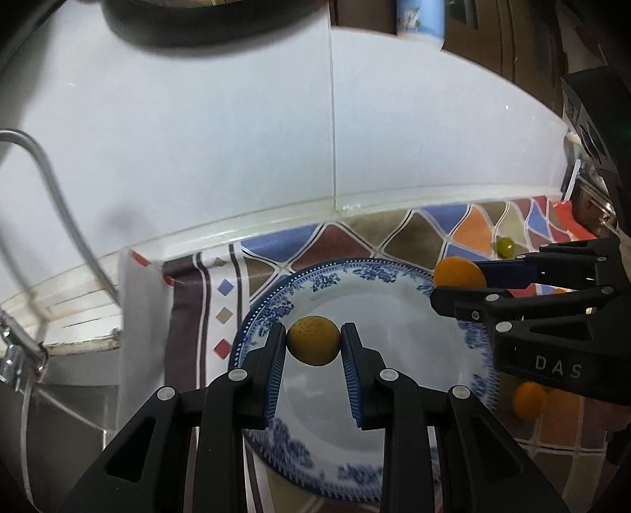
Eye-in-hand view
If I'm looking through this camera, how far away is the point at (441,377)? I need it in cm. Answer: 15.6 centimetres
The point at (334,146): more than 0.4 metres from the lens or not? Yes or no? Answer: No
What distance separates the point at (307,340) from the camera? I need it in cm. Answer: 10.7 centimetres
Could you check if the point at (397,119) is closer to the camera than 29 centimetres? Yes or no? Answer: Yes
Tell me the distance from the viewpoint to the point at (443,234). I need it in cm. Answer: 28.4 centimetres
